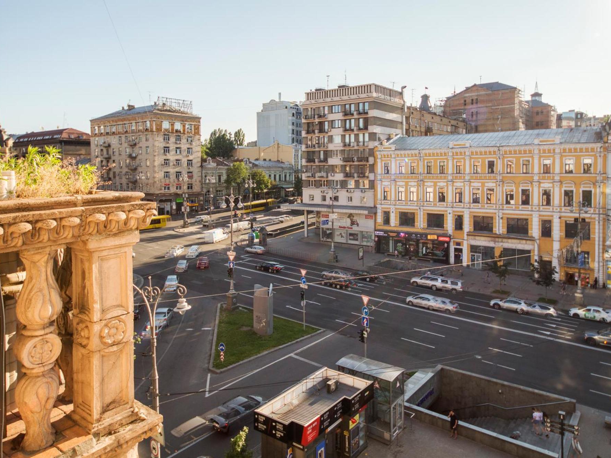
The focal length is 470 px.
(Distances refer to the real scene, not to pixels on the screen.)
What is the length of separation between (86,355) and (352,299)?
3550cm

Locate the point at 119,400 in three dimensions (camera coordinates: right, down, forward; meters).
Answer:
(-2.28, 2.09, 5.84)

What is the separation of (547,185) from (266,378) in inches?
1352

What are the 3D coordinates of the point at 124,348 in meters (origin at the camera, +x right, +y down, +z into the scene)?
(-2.22, 1.47, 5.86)

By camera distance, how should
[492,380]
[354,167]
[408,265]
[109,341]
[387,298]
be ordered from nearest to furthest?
[109,341], [492,380], [387,298], [408,265], [354,167]

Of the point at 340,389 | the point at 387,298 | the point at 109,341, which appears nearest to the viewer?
the point at 109,341

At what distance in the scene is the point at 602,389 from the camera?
24.1m

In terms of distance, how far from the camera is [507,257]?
45.9m

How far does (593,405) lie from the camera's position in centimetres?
2243

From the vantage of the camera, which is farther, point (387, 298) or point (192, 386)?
point (387, 298)

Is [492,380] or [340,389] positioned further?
[492,380]

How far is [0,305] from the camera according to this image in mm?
4676

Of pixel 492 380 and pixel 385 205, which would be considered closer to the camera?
pixel 492 380

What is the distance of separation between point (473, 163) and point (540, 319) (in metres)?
19.6

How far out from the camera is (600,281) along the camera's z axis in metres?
42.5

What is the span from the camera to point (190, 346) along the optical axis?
99.8 ft

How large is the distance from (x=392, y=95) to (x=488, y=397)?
49.1 metres

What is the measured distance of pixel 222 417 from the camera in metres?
20.8

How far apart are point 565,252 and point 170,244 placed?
45755 millimetres

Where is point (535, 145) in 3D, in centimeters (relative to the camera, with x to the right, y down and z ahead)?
(2222, -812, 4550)

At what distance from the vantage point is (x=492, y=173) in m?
48.4

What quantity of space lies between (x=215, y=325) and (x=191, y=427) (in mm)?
13559

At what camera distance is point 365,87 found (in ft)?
197
